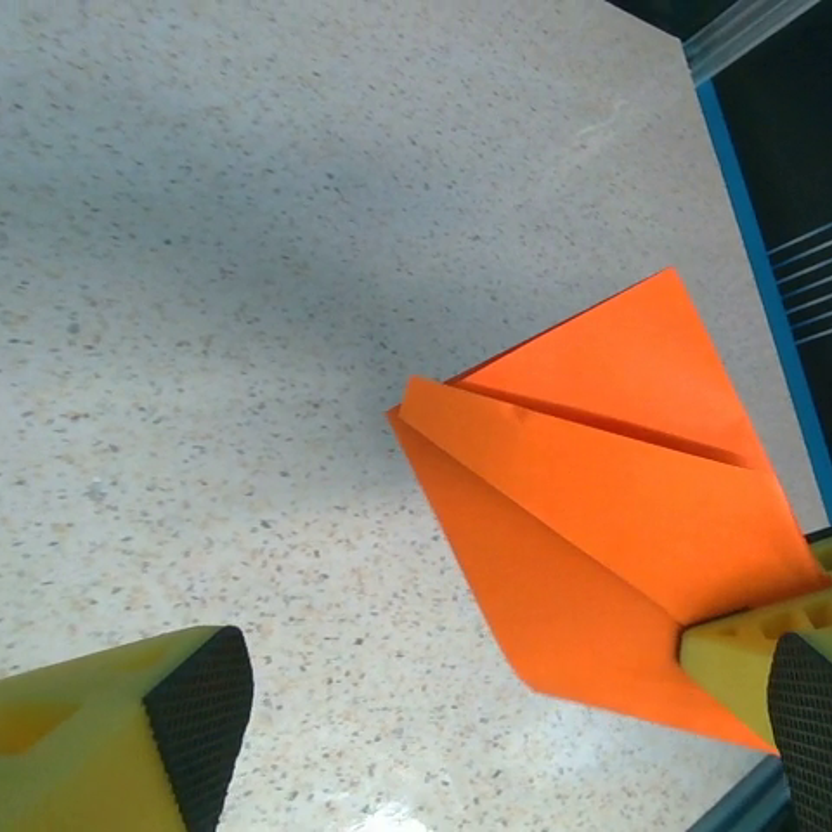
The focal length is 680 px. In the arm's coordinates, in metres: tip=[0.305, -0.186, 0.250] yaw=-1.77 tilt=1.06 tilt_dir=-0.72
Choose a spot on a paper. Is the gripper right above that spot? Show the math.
Paper: at (604, 503)
Where the gripper would land: (109, 673)
Error right in the picture: about 0.072 m
Error up in the picture: about 0.044 m
Picture right, in the arm's axes = (cos(yaw), sin(yaw)) = (cos(-1.77), sin(-1.77)) = (-0.198, -0.980)
Picture up, in the arm's axes = (-sin(yaw), cos(yaw)) = (0.980, -0.198)
Move = error right * picture right + error up * picture up = 0.072 * (-0.198, -0.980) + 0.044 * (0.980, -0.198) = (0.029, -0.079) m
Target = tip + move = (0.305, -0.186) + (0.029, -0.079) = (0.334, -0.265) m
Distance to move = sqrt(0.029^2 + (-0.079)^2) = 0.084 m
Lined up (within 0.02 m)? 0.084 >= 0.02, so no
